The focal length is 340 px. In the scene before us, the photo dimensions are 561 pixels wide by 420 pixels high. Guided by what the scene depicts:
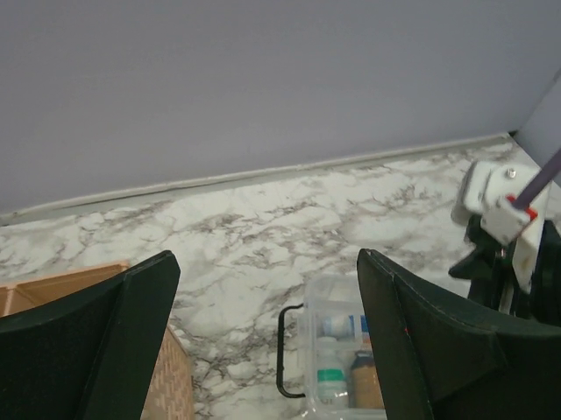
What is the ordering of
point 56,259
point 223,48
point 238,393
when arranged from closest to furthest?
1. point 238,393
2. point 223,48
3. point 56,259

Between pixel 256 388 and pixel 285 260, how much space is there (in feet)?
0.669

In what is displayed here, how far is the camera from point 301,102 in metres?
0.611

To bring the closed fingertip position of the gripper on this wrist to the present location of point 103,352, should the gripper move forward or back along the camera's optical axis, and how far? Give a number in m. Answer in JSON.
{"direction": "back", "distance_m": 0.062}

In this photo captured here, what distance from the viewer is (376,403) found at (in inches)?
16.49

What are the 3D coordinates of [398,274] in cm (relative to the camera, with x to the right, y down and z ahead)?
(3.6, 1.9, 10.9)

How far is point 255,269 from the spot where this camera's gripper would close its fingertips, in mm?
433

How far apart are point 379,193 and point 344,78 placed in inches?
9.21

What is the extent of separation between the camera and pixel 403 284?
0.100 meters

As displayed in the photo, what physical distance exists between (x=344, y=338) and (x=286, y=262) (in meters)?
0.159

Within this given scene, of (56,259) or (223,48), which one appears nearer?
(223,48)

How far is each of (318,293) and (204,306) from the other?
19.7 centimetres

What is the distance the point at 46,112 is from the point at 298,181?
17.24 inches

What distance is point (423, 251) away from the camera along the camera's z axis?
0.609 metres

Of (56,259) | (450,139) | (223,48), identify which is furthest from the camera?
(450,139)

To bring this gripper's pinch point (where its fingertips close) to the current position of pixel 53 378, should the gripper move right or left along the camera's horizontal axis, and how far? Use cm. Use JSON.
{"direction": "left", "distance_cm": 3.9}

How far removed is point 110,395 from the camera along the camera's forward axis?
0.297 ft

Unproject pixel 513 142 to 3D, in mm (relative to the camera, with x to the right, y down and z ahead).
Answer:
(545, -172, 807)

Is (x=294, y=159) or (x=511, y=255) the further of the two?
(x=294, y=159)

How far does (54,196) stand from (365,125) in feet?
2.015

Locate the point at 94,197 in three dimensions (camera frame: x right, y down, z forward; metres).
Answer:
(-0.359, -0.033, 0.646)

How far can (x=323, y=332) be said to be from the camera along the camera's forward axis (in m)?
0.496

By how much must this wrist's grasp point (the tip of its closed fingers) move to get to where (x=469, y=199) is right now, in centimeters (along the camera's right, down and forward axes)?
(11.8, -2.7, 5.5)

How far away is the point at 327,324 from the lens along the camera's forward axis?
498 mm

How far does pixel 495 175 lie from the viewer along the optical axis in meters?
0.205

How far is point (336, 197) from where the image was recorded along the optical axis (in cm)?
67.7
